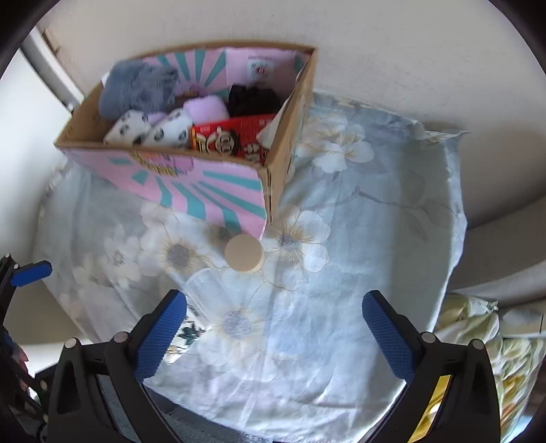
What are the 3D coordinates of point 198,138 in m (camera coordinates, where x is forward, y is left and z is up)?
(0.183, 0.073, 0.088)

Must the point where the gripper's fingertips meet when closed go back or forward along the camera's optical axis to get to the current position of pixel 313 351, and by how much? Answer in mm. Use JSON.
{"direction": "forward", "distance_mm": 61}

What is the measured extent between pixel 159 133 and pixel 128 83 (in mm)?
123

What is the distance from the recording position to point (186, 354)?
0.590 ft

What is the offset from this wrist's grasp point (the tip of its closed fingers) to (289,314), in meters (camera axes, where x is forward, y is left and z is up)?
(0.068, -0.016, -0.049)

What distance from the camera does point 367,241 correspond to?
0.220 metres

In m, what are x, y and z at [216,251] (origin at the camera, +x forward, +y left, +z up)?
(0.201, 0.055, -0.023)

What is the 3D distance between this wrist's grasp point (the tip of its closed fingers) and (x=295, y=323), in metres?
0.092

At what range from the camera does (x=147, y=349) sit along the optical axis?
0.061 meters

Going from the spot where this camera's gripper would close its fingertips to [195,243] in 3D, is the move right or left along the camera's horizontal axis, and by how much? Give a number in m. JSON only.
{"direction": "left", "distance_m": 0.080}

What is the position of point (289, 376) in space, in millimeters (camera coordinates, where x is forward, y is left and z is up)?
(182, -18, -157)

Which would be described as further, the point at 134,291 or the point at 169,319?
the point at 134,291

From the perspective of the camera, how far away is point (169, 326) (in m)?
0.082

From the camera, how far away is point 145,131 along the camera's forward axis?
0.183 metres

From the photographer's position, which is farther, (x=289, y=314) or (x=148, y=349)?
(x=289, y=314)

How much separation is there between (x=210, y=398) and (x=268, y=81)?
14.77 inches

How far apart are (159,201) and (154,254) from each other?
0.058 metres

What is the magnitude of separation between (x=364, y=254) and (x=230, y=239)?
14.7cm

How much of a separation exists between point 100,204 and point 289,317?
0.278 meters

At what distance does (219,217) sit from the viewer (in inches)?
7.71

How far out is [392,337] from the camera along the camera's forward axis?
0.068m

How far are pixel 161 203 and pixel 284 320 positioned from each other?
0.183 meters

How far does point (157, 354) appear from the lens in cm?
6.6

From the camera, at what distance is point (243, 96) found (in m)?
0.203

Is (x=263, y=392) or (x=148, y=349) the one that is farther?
(x=263, y=392)
